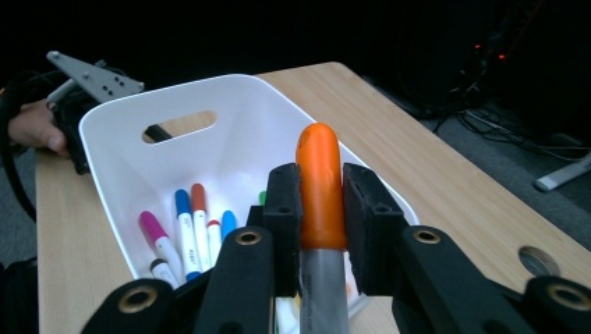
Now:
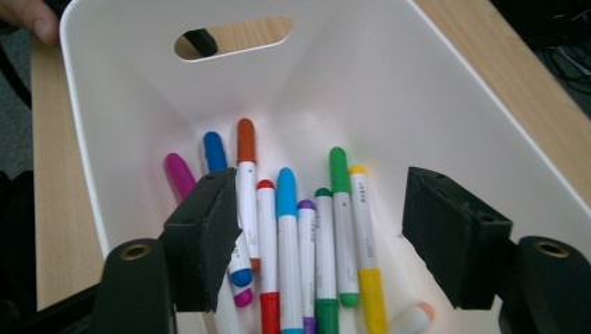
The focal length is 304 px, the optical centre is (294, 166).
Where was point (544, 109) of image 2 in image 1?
[418, 147]
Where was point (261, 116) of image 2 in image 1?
[208, 180]
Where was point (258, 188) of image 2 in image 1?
[208, 226]
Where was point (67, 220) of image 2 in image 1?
[64, 272]
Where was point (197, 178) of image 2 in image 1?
[164, 227]
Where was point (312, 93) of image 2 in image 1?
[242, 159]
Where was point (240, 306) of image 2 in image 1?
hidden
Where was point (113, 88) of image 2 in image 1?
[104, 163]
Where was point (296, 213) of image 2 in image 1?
hidden
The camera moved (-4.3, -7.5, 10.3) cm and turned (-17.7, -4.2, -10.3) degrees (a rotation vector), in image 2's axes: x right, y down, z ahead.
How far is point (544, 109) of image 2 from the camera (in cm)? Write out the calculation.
In image 1: (418, 147)
Lens distortion: small
Without the rotation = (418, 147) rotated by (17.7, 4.2, 10.3) degrees = (464, 73)
Disparity in x = 464 − 544 = -80 px
Pixels from centre = 464 − 294 = 170 px
Depth = (focal length × move right − pixels from centre × move ahead) / disparity = (304 × (-4.3) − 170 × 10.3) / (-80) = (-1307.2 − 1751) / (-80) = -3058.2 / (-80) = 38.2 cm
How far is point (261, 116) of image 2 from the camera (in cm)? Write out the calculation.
In image 1: (208, 180)
Lens distortion: small
Without the rotation = (208, 180) rotated by (17.7, 4.2, 10.3) degrees = (236, 71)
Disparity in y = 71 − 116 = -45 px
Pixels from centre = 71 − 166 = -95 px
Depth = (focal length × move down − pixels from centre × move ahead) / disparity = (304 × (-7.5) − (-95) × 10.3) / (-45) = (-2280 − (-978.5)) / (-45) = -1301.5 / (-45) = 28.9 cm
